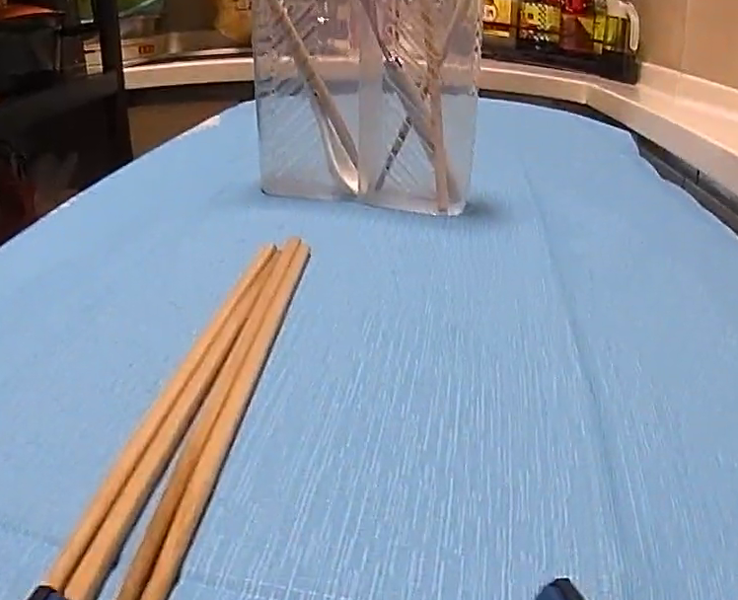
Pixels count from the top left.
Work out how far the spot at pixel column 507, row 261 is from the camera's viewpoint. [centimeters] 32.1 cm
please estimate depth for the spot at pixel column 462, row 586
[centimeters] 13.4 cm
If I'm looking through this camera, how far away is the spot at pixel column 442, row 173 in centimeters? 38.6 cm
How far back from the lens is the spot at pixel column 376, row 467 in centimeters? 17.2 cm
